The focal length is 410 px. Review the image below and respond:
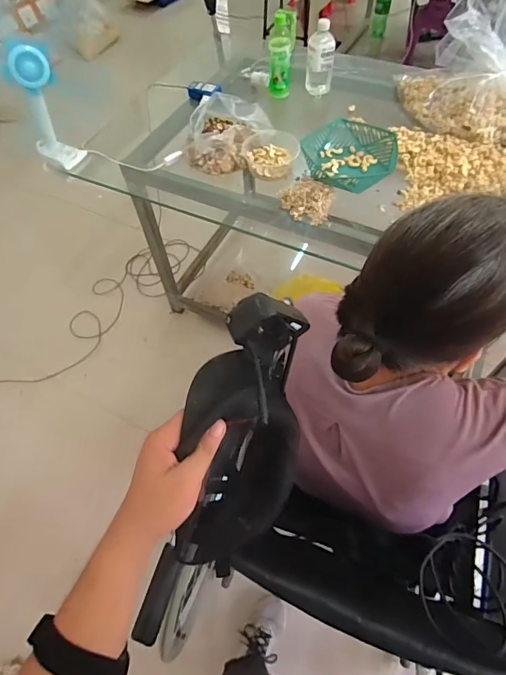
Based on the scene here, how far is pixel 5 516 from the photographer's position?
50.69 inches

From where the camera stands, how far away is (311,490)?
835 mm

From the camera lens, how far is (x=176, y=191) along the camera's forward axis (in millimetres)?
1112

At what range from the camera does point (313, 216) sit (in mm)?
948

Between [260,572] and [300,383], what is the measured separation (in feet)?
0.763

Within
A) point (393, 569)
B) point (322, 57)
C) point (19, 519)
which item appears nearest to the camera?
point (393, 569)

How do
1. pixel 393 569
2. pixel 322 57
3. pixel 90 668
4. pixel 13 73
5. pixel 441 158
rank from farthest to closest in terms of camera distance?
pixel 322 57 > pixel 441 158 > pixel 13 73 > pixel 393 569 > pixel 90 668

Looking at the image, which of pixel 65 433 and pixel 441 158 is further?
pixel 65 433

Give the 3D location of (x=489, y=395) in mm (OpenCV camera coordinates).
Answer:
(270, 65, 475)

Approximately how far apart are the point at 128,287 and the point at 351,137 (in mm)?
1059

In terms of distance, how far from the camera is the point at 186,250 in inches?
70.50

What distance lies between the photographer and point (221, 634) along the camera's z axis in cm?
114.7

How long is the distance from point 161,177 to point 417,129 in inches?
27.54

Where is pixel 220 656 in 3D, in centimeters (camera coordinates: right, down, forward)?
(-8.6, 83.9, 112.7)

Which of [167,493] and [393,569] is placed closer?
[167,493]

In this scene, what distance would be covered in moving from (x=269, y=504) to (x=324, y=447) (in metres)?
0.180

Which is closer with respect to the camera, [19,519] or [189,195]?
[189,195]

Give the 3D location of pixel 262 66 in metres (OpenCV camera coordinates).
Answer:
(0.029, -0.839, 1.239)

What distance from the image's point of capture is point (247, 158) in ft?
3.327

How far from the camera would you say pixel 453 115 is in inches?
41.16

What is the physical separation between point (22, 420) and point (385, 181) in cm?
136.0

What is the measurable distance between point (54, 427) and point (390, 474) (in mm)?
1234

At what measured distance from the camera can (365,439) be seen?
0.533m
